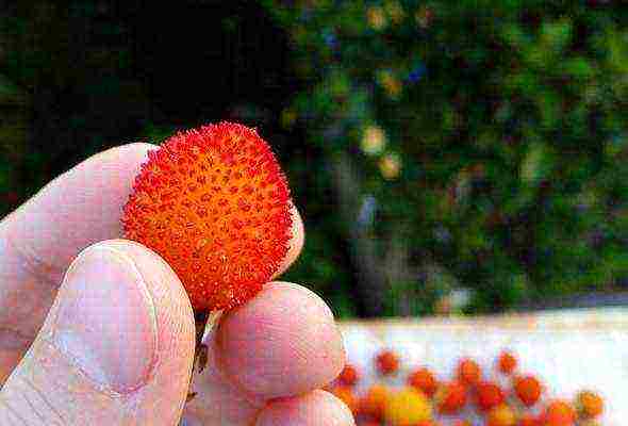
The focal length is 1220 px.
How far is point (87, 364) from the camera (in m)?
0.142
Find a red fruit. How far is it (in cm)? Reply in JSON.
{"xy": [214, 212], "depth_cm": 15.0}
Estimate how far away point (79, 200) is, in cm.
18.7
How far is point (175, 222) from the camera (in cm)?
15.0
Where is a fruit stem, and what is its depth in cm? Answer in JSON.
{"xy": [200, 346], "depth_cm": 15.8}
